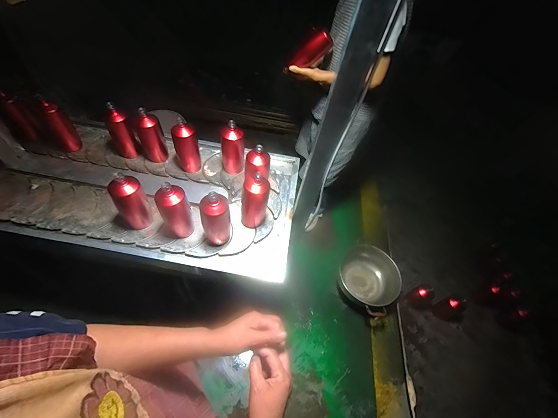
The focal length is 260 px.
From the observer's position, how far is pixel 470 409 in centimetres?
114.3

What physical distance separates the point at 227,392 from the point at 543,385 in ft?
4.878

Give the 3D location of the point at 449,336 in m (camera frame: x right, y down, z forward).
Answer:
(0.866, 0.650, 1.307)

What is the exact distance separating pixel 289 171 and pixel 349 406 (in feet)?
3.609

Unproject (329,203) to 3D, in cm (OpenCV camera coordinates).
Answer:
(39.9, -4.2, 202.5)

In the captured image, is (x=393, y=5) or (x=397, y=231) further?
(x=397, y=231)

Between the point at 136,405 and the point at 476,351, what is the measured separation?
1.602 metres

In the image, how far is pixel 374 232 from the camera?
1.785m

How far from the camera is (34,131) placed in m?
0.972

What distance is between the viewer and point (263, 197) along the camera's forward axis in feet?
2.551

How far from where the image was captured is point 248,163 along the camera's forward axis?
82.1 cm

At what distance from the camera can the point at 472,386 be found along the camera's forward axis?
120.1cm

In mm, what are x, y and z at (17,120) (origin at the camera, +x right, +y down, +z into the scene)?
(-934, -316, 917)

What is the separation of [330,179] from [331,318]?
76.1cm

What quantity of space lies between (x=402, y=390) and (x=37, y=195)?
1.660 meters

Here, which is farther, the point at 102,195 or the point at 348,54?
the point at 102,195

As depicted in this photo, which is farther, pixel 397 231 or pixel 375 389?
pixel 397 231

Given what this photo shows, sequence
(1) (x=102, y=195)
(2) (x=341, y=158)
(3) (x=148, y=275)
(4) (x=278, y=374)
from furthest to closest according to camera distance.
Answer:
(2) (x=341, y=158), (3) (x=148, y=275), (1) (x=102, y=195), (4) (x=278, y=374)

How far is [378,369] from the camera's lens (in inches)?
50.66

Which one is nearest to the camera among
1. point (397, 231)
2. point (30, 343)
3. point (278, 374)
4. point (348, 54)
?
point (30, 343)

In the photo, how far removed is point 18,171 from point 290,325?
129.2 centimetres

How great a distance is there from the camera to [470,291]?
137.1 centimetres

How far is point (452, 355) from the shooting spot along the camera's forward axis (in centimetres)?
127.0
